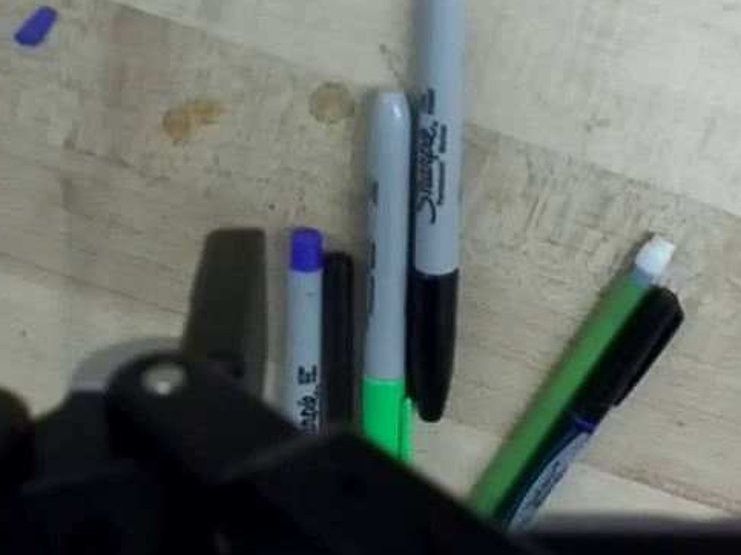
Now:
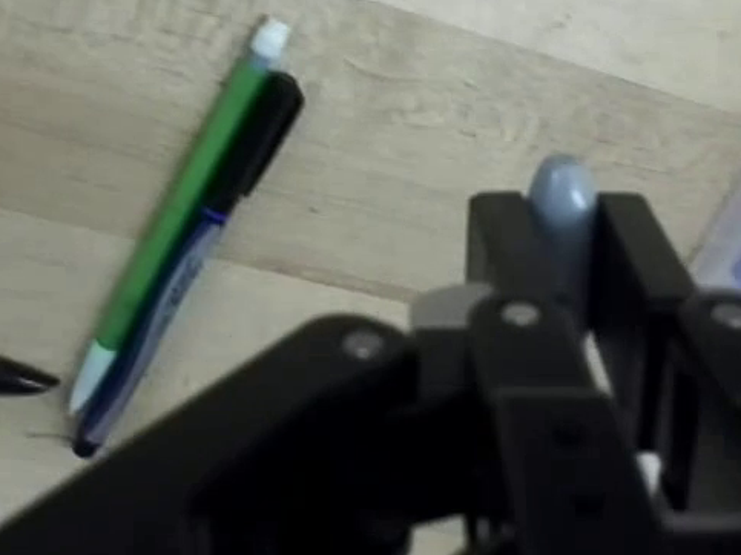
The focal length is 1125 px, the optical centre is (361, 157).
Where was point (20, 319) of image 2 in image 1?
hidden
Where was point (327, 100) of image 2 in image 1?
[705, 316]
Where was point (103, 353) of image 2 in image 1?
hidden
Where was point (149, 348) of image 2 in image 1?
hidden
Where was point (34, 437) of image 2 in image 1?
out of view
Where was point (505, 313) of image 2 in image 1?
on the gripper
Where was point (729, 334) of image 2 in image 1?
on the gripper
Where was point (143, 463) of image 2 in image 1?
on the gripper
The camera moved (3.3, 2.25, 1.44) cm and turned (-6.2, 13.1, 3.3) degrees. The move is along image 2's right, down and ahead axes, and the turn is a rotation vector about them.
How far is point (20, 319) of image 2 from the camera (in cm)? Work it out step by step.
Same point in image 1: hidden, so can't triangulate
Estimated depth ≈ 34.3 cm
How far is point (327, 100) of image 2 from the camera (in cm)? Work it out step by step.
Same point in image 1: (705, 316)
Lens distortion: small
Corrected for the turn = (705, 316) rotated by (6.2, -13.1, -3.3) degrees = (441, 177)
Disparity in x = 441 - 327 = 114 px
Pixels from centre = 441 - 361 = 80 px
Depth = (focal length * move right - pixels from centre * move ahead) / disparity = (1125 * 3.3 - 80 * 1.44) / 114 = (3712.5 - 115.2) / 114 = 3597.3 / 114 = 31.6 cm
